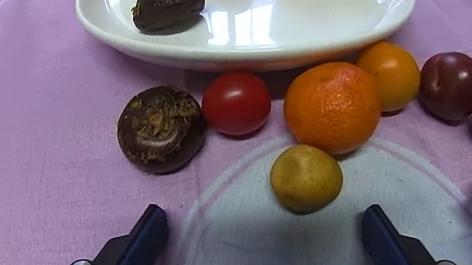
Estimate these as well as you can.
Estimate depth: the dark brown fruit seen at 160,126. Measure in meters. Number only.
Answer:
0.119
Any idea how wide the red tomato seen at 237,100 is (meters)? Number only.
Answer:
0.031
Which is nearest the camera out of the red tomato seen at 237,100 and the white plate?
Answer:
red tomato
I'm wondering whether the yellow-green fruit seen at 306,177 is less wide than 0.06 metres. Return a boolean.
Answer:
true
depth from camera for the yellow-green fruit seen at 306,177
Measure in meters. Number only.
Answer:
0.109
